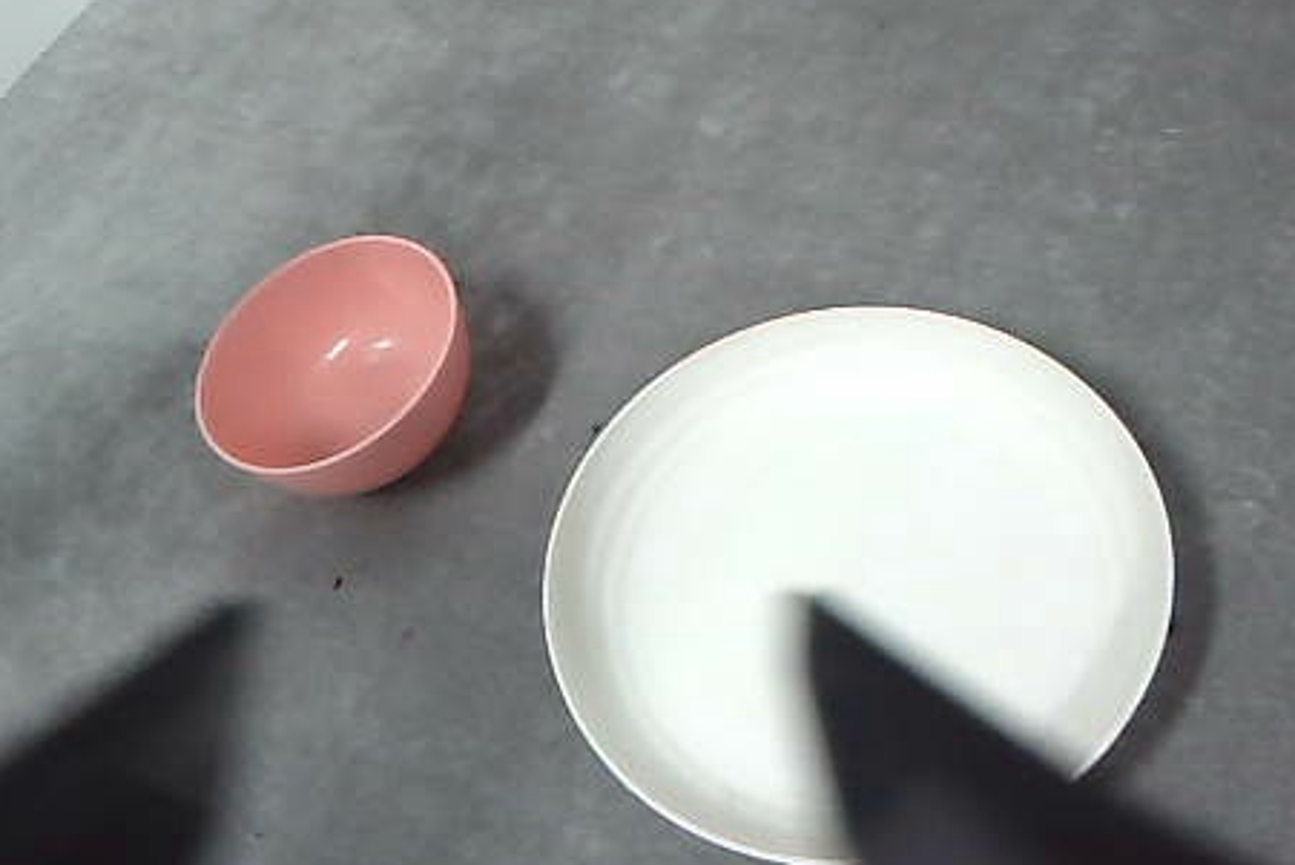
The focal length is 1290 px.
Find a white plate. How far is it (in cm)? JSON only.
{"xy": [905, 464], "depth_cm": 46.0}
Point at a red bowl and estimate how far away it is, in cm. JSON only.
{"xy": [331, 383], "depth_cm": 58.2}
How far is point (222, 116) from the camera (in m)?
0.769
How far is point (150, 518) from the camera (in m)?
0.593
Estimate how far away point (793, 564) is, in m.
0.452
